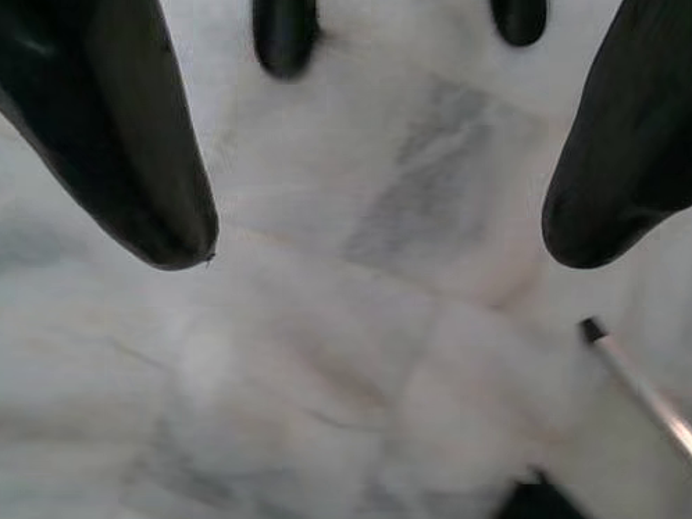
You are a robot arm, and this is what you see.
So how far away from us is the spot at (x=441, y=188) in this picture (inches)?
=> About 26.4 in.
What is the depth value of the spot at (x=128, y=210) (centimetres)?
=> About 7.7 cm.
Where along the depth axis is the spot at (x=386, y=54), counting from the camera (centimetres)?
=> About 64.2 cm.
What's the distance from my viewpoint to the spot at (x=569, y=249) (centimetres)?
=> About 9.7 cm.
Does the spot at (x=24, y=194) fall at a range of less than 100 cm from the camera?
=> Yep.
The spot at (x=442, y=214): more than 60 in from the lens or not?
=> Nope.
